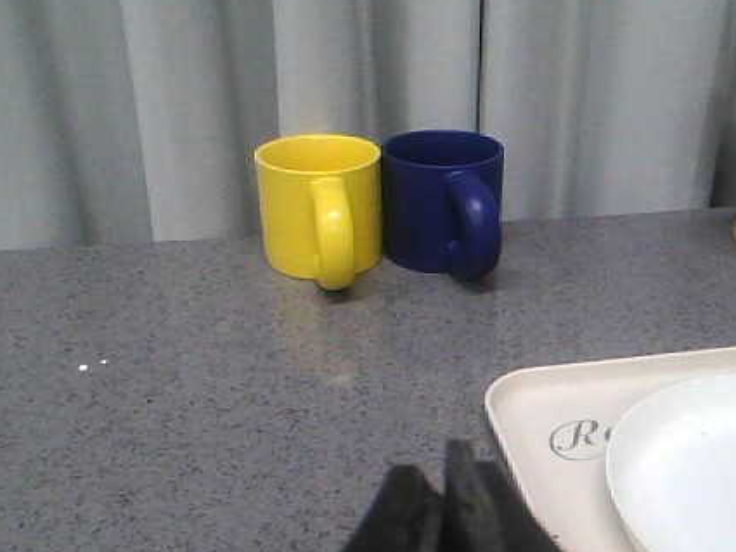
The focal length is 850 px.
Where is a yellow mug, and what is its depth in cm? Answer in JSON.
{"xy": [317, 179], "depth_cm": 56.3}
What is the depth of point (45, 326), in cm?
54.3
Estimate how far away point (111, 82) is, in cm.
62.3
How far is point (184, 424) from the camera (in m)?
0.45
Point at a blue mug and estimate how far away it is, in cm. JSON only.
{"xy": [440, 175], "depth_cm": 57.2}
